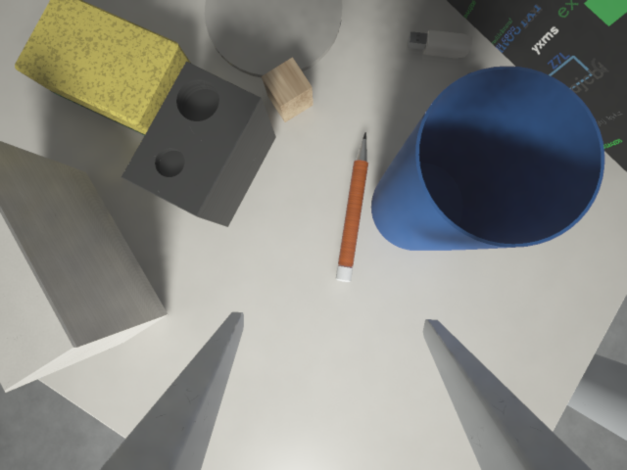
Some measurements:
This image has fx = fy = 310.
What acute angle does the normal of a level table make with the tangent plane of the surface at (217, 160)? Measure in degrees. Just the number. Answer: 90
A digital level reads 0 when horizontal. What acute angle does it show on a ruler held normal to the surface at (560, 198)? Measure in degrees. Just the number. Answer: 0
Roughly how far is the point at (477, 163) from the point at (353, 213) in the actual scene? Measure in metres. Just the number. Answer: 0.08
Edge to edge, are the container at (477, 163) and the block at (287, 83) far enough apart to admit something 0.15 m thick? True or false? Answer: false
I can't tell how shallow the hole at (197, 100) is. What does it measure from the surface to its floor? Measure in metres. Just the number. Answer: 0.01
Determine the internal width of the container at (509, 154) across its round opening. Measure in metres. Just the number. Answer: 0.06
